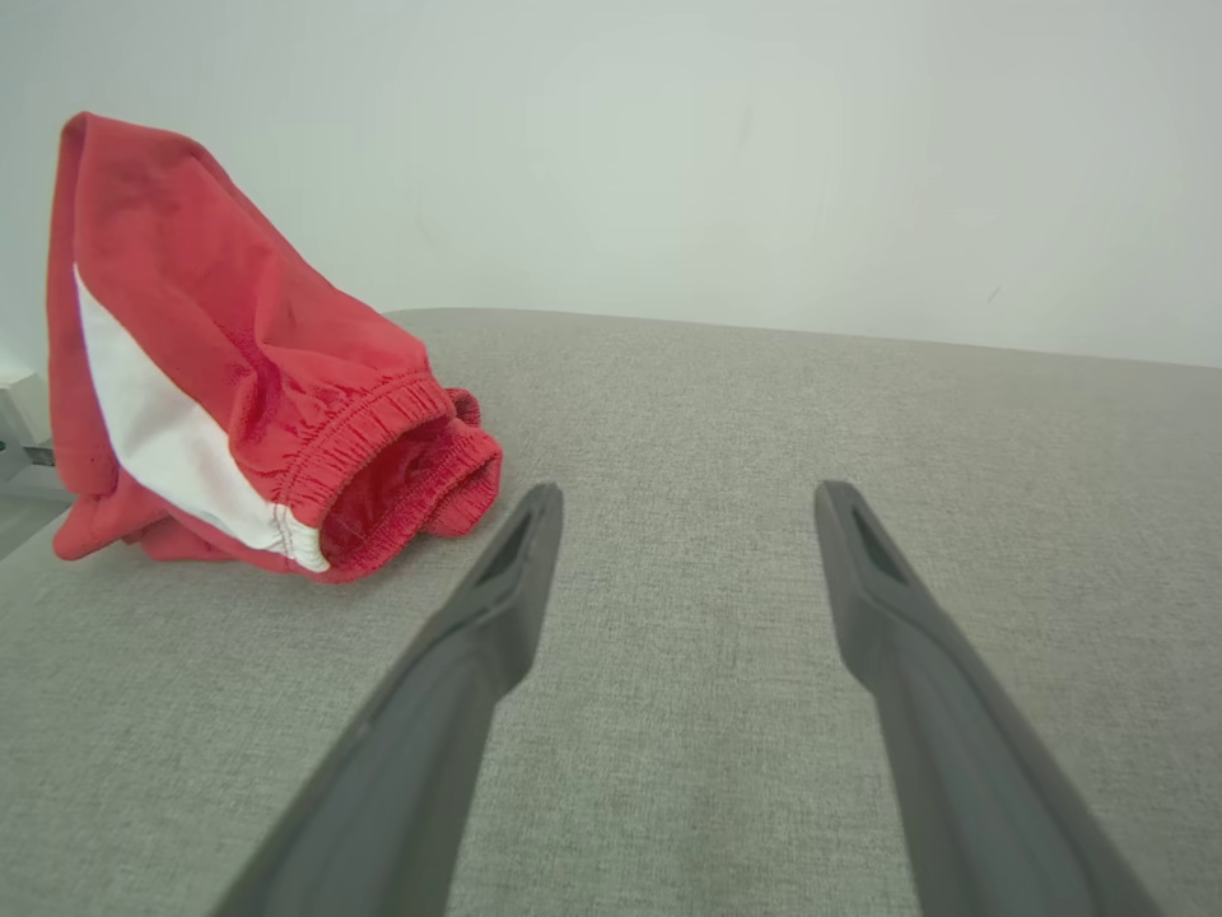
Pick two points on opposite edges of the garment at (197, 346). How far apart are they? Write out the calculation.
True size ≈ 13.8 cm
Edge pixels: (48, 334), (430, 367)
Apparent size = √((430 − 48)² + (367 − 334)²) = 383 px
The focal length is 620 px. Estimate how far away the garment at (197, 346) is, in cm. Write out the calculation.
Distance from the camera = focal length × true size ÷ apparent size = 620 × 13.8 ÷ 383 = 22.3 cm
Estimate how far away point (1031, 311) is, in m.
0.626
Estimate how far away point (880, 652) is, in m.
0.079
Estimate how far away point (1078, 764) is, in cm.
19.0
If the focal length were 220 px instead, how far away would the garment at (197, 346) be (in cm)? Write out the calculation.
Distance from the camera = focal length × true size ÷ apparent size = 220 × 13.8 ÷ 383 = 7.9 cm
